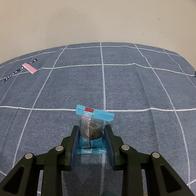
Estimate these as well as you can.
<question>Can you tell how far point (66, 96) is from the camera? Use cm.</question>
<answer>roughly 17.0 centimeters</answer>
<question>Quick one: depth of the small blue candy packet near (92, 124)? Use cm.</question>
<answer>roughly 10.8 centimeters</answer>
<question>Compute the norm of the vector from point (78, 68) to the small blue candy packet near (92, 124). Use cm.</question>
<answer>roughly 15.7 centimeters</answer>
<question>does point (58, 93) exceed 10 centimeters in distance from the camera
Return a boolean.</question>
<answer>true</answer>
